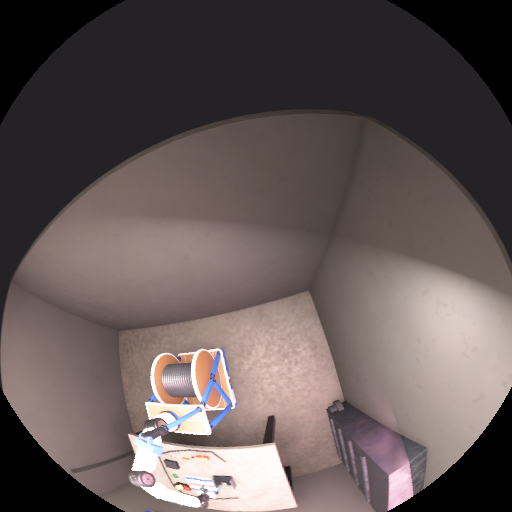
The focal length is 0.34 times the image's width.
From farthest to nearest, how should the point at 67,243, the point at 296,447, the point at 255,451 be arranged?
1. the point at 296,447
2. the point at 255,451
3. the point at 67,243

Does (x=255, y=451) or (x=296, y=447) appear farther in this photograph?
(x=296, y=447)

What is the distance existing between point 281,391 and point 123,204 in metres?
2.038

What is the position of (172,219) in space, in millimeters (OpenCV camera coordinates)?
(-347, -152, 651)

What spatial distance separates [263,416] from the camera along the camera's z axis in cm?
129.5

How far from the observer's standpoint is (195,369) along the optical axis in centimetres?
105.6

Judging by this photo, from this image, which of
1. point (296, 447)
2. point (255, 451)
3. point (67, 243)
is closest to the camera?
point (67, 243)

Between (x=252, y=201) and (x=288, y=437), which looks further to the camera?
(x=288, y=437)

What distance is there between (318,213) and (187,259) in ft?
2.451

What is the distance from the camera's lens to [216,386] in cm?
118.3

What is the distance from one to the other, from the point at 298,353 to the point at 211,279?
126.9cm

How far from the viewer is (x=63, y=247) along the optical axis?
0.510 metres

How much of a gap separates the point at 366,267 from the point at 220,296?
1166 millimetres

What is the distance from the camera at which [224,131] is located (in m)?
0.418

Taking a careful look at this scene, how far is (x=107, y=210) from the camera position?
494mm

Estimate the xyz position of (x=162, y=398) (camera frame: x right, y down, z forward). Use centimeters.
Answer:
(-78.2, 119.1, 94.7)

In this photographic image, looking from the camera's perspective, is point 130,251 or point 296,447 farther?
point 296,447

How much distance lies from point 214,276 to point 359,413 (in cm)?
168.9

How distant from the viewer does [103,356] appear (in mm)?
1426

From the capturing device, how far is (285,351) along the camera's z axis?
1.667m

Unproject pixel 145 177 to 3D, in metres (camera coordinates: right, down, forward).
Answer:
(-0.373, -0.265, 0.460)

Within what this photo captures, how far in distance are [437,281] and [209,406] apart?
1.582 m

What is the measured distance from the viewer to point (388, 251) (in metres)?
0.563
